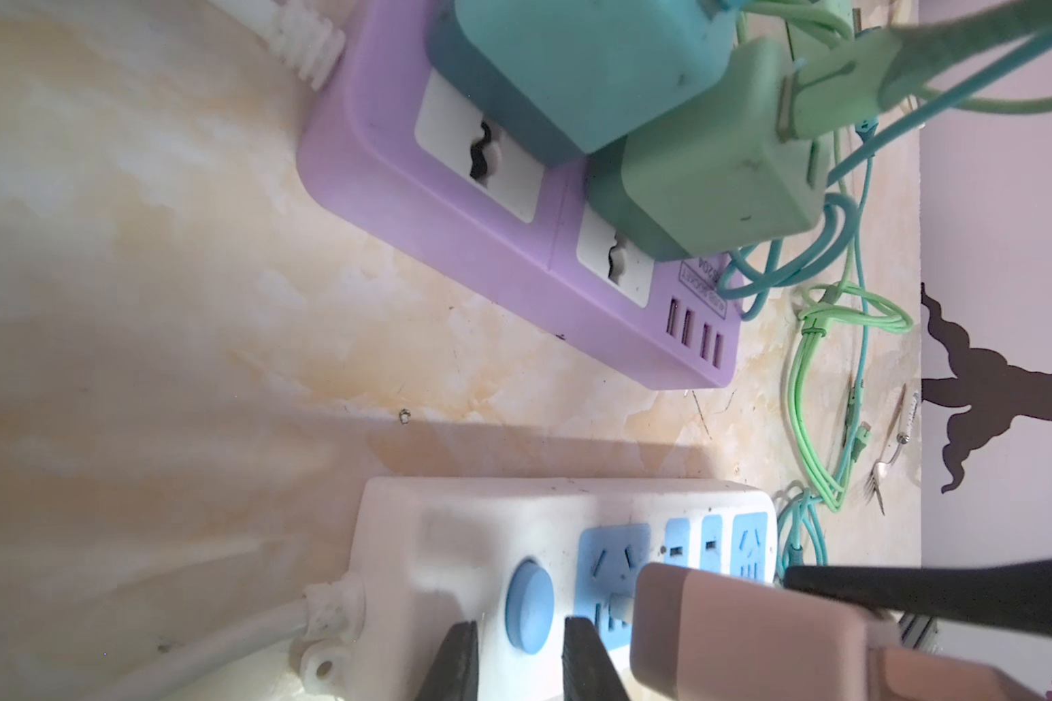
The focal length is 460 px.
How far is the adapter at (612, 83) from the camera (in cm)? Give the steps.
Real size ≈ 5.2 cm
Edge pixels: (451, 83), (714, 83)
Apparent size = 714 - 451 = 263 px
Depth = focal length × real size / apparent size = 460 × 5.2 / 263 = 9.1 cm
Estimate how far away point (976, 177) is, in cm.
56.0
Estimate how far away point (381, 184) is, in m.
0.10
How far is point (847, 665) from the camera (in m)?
0.08
